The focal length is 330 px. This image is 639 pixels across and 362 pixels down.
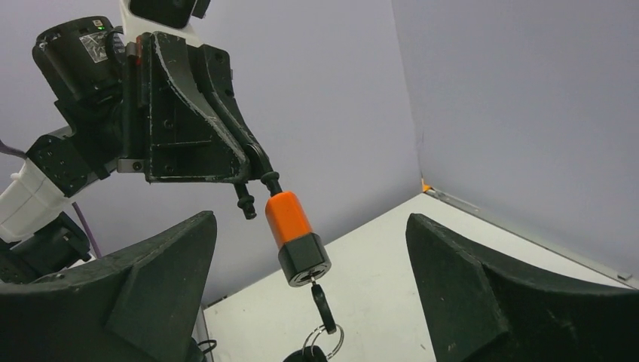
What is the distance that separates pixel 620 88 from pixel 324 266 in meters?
0.601

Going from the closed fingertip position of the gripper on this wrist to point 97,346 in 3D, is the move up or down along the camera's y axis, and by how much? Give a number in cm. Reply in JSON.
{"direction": "down", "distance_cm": 1.8}

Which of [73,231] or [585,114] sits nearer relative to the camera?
[73,231]

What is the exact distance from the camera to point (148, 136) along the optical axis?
0.214 metres

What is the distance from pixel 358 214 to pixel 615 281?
585 mm

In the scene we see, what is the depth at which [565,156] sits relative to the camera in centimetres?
61.4

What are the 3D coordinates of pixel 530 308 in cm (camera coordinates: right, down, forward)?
(4.3, 2.6, 6.5)

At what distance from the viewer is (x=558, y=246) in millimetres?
697

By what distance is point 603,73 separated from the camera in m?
0.506

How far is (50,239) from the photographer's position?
1.475 feet

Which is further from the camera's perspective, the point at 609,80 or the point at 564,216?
the point at 564,216

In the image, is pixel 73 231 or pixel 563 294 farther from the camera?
pixel 73 231

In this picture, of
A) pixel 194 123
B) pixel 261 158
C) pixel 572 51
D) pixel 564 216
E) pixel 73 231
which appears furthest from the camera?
pixel 564 216

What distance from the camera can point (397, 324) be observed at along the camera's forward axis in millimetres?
624

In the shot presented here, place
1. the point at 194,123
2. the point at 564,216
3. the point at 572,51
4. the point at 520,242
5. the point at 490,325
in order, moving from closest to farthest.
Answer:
the point at 490,325
the point at 194,123
the point at 572,51
the point at 564,216
the point at 520,242

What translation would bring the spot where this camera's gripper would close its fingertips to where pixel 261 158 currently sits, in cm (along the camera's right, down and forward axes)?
(-2.9, -3.1, 3.8)

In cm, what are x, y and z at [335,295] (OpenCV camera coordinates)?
(4.2, 25.8, 73.5)

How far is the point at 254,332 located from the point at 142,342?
2.230ft

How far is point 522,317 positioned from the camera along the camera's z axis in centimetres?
6.8

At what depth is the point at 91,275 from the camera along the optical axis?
77 millimetres

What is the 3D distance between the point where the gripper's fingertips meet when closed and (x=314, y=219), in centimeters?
78.0

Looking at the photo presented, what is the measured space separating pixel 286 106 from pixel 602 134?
2.021 feet

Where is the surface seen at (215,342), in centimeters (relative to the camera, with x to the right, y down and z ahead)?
(-21.6, 34.3, 68.8)

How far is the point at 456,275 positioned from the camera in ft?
0.324

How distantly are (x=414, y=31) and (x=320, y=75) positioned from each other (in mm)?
262

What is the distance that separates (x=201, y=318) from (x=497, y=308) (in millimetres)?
819

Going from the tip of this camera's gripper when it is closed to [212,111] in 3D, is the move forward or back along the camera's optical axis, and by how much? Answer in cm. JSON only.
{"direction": "forward", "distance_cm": 5.7}
